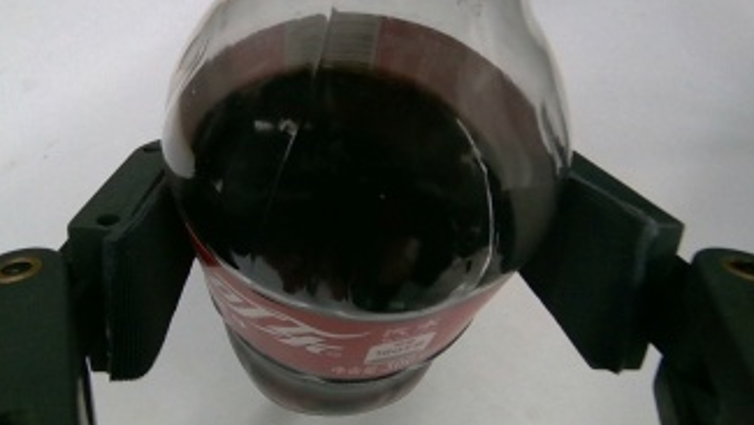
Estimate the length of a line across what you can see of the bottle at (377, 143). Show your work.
Actual span ≈ 6.9 cm
Opposite edges: (166, 127), (568, 159)
Apparent span = √((568 − 166)² + (159 − 127)²) = 403 px
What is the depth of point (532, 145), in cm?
7.8
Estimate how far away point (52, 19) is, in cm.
29.2
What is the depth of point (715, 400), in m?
0.063
